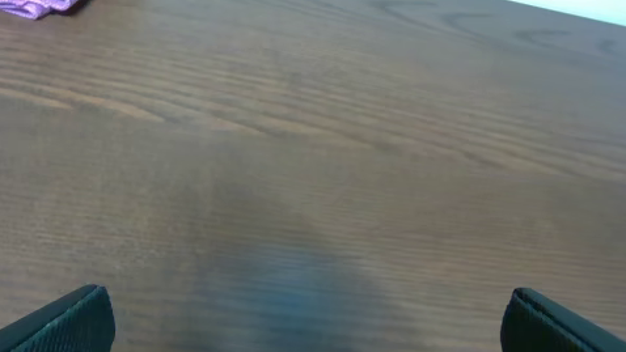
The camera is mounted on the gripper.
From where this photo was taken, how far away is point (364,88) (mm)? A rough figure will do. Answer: It's roughly 386 mm from the lens.
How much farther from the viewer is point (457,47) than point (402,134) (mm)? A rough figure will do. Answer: About 123 mm further away.
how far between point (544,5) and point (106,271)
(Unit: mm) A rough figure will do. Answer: Approximately 694 mm.
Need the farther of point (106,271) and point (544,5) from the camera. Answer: It would be point (544,5).
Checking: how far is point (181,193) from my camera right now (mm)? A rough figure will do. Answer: 267 mm.
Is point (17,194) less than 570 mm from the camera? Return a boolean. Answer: True
